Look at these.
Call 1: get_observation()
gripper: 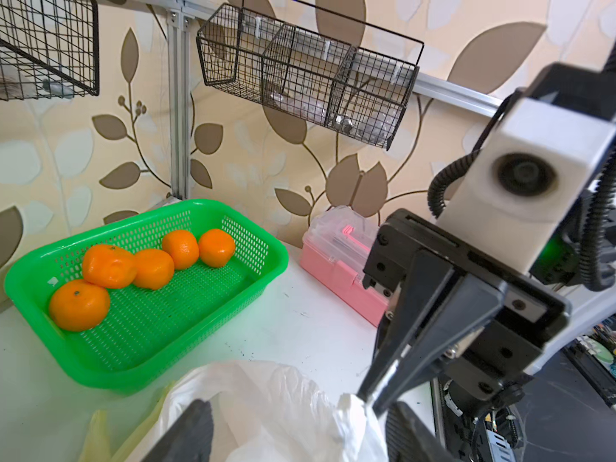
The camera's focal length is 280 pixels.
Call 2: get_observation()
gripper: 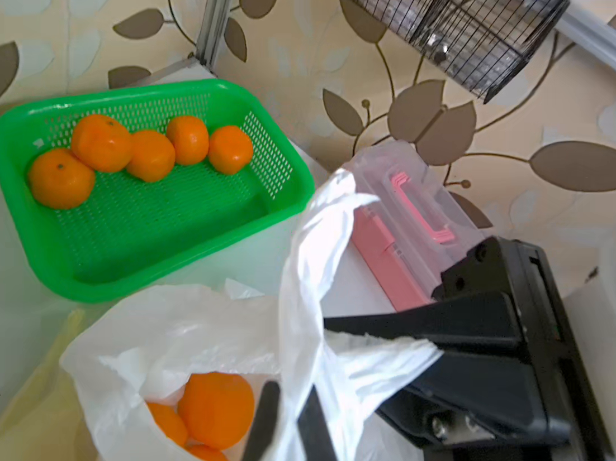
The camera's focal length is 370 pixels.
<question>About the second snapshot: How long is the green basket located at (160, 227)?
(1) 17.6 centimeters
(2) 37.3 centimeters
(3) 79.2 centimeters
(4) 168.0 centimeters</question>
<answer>2</answer>
